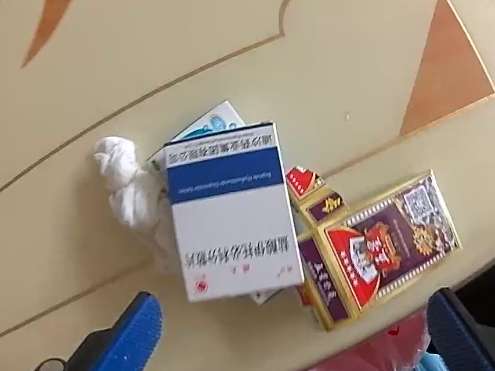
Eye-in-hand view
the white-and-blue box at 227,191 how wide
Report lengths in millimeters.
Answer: roughly 59 mm
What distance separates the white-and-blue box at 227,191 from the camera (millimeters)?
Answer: Looks like 177 mm.
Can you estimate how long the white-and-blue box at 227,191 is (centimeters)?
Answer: Probably 8.4 cm.
